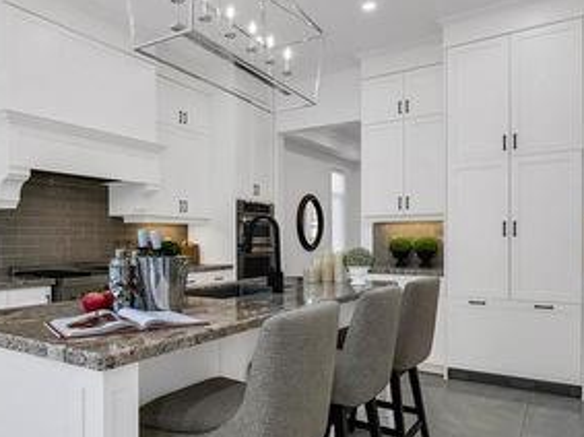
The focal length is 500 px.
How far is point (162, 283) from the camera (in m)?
1.632
